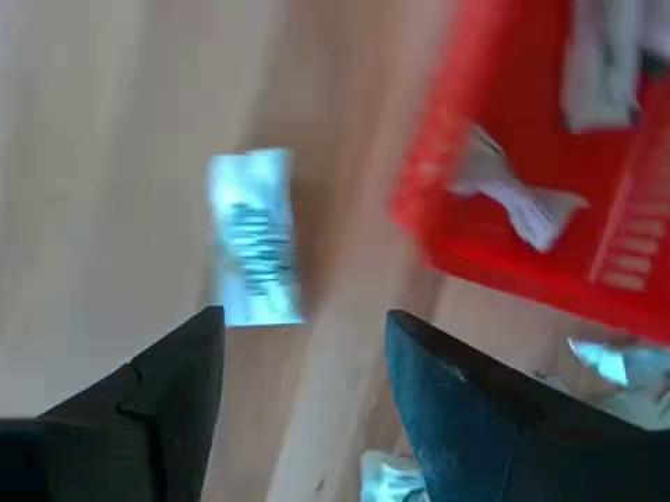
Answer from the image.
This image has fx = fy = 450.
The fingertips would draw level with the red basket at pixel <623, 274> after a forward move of 2 inches.
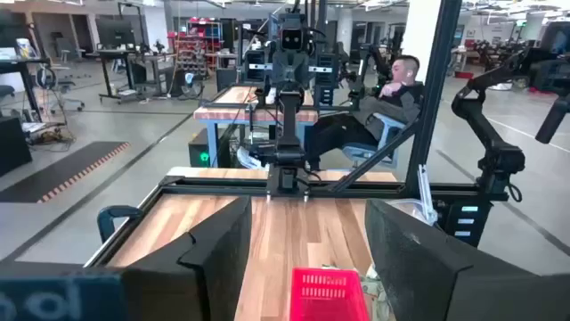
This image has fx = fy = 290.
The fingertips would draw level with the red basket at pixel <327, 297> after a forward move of 12 inches.
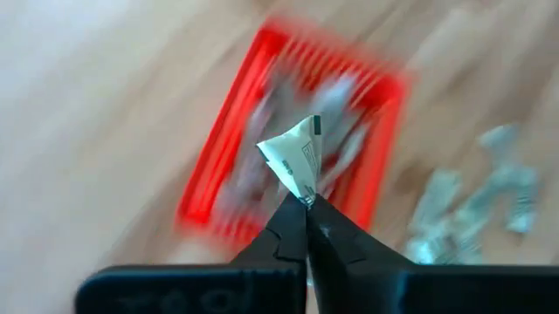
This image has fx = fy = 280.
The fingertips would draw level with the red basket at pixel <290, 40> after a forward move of 7 inches.
